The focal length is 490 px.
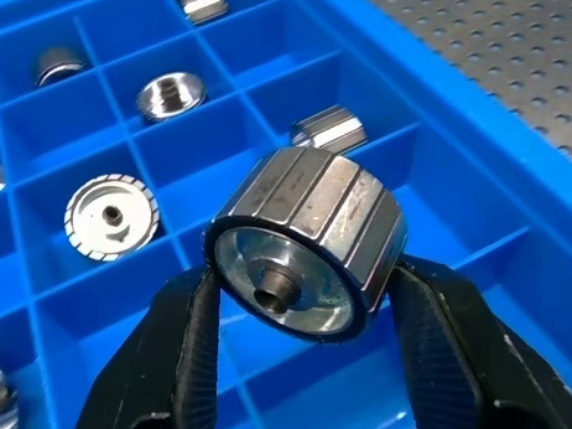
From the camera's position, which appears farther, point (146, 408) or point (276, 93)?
point (276, 93)

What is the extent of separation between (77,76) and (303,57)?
4.46 inches

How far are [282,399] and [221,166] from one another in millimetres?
111

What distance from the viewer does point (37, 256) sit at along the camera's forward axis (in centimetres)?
18.8

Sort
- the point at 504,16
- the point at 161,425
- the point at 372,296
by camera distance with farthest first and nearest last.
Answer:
the point at 504,16 > the point at 372,296 > the point at 161,425

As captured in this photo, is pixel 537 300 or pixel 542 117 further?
pixel 542 117

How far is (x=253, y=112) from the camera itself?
0.21m

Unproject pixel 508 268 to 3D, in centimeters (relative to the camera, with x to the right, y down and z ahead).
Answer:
(7.8, 1.9, 17.8)

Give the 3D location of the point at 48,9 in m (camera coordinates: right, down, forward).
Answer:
(-0.121, -0.105, 0.240)

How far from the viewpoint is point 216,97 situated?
23.7cm

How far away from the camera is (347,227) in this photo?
93mm

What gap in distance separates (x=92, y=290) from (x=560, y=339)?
16.3 cm

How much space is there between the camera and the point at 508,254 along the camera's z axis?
0.17 m

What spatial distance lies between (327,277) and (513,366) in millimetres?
36

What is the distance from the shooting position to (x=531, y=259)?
0.17 meters

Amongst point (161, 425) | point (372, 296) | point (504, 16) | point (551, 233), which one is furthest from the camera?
point (504, 16)

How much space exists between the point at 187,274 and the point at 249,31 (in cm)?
18.6

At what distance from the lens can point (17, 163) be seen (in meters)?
0.21

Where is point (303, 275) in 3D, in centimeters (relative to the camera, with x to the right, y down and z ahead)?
(0.4, 1.2, 9.9)

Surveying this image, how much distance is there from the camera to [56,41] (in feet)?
0.81

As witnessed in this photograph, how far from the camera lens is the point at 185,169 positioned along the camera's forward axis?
228 millimetres

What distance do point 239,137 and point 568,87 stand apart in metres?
0.18

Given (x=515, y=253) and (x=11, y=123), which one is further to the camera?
(x=11, y=123)
